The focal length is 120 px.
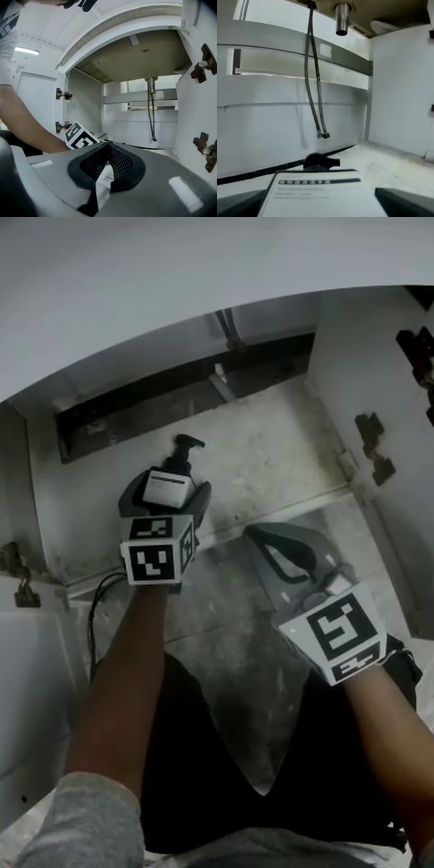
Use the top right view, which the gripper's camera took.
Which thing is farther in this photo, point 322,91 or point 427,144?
point 322,91

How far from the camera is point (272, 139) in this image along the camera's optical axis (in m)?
0.414

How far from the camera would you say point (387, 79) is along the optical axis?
13.24 inches

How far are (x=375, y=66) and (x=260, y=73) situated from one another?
0.453 m

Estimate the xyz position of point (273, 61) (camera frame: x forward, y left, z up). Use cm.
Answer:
(50.7, 22.7, 21.7)

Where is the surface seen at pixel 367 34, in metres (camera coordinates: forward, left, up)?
(0.643, -0.237, 0.433)

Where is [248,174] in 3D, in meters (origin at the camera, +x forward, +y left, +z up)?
(0.358, 0.296, -0.241)

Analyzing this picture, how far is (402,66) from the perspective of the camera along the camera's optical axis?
29.9 cm

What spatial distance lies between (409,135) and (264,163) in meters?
0.500

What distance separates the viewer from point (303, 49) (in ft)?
1.356

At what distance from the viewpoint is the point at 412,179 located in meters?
0.169

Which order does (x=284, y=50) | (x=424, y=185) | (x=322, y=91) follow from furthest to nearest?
(x=322, y=91) > (x=284, y=50) > (x=424, y=185)

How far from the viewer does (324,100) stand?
0.539 meters

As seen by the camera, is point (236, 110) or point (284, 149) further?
point (284, 149)

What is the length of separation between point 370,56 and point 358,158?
0.646m

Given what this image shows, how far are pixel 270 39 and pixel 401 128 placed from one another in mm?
468

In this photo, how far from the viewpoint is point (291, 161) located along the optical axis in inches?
18.48

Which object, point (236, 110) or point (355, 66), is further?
point (355, 66)

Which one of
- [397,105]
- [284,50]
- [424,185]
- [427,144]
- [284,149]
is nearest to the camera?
[424,185]

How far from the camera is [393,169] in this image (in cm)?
20.8

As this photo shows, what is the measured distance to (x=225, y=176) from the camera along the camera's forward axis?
303 millimetres

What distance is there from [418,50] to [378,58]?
12.3 centimetres

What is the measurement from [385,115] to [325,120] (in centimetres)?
28.4
